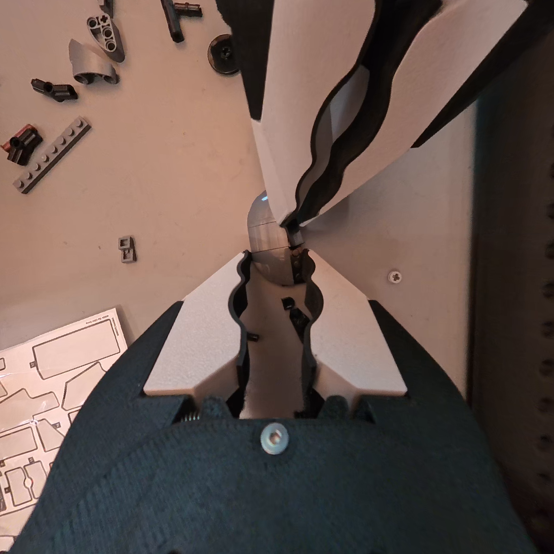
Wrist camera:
Operator: Tell me if pixel 166,363 is beyond 100 millimetres from the camera. Return a boolean.
Robot: False
Operator: Tell me if pixel 475,162 is beyond 85 millimetres from the camera. Return a boolean.
Robot: True
Operator: Tell me if pixel 465,267 is beyond 110 millimetres from the camera. Return a boolean.
Robot: True
Operator: Tell me if pixel 55,254 is beyond 400 millimetres from the camera. Return a boolean.
Robot: False
Operator: Tell me if pixel 465,241 is beyond 60 millimetres from the camera. Return a boolean.
Robot: True
Operator: Tell me if pixel 410,492 is beyond 70 millimetres from the camera. Return a boolean.
Robot: False
Operator: Along the viewing direction, how far away is pixel 301,167?
Robot: 92 millimetres
